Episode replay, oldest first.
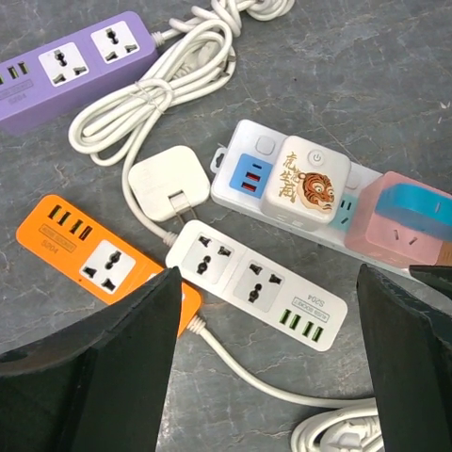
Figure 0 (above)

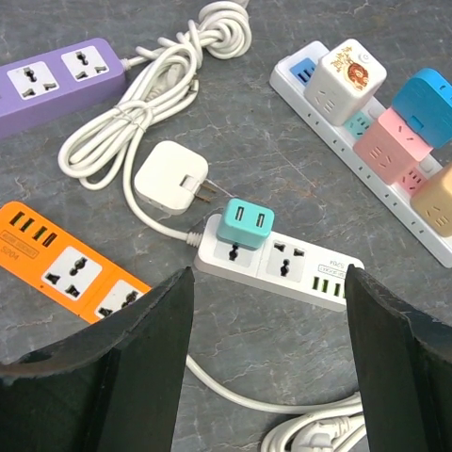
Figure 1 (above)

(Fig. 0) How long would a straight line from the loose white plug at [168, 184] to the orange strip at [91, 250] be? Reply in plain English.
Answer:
Around 85 mm, point to point.
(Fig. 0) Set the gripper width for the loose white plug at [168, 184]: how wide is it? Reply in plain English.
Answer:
I'd put it at 64 mm.
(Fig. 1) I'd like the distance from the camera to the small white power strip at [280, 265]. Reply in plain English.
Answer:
It's 376 mm away.
